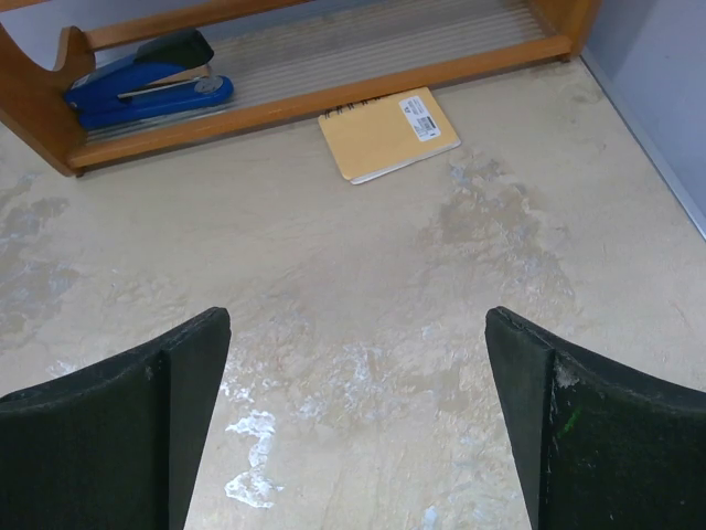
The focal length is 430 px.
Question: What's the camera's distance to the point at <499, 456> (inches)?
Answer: 10.5

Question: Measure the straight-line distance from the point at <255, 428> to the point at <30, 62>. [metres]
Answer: 0.362

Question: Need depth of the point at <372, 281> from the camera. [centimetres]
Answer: 32.9

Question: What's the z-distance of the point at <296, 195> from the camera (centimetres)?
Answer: 37.1

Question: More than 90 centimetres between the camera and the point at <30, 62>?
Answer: nope

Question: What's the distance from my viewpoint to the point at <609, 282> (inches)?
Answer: 12.2

